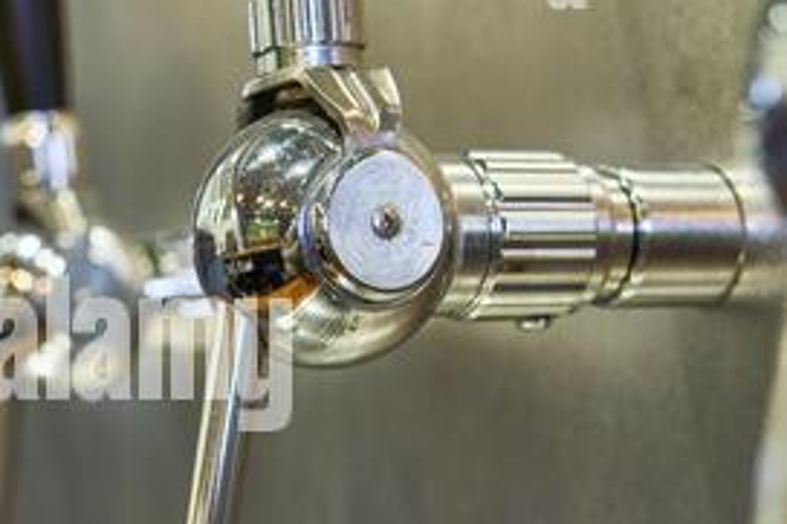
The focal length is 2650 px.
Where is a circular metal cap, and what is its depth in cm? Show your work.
Pixel: (380, 224)
Edge pixels: (377, 296), (380, 151)
Apparent size = √((380 − 377)² + (296 − 151)²) = 145 px
Real size ≈ 3.0 cm
Depth = focal length × real size ÷ apparent size = 2650 × 3.0 ÷ 145 = 54.8 cm
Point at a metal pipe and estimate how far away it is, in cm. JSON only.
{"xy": [212, 496], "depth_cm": 58.4}
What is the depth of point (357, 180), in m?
0.557
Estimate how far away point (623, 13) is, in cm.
64.4
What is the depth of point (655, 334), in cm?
63.9
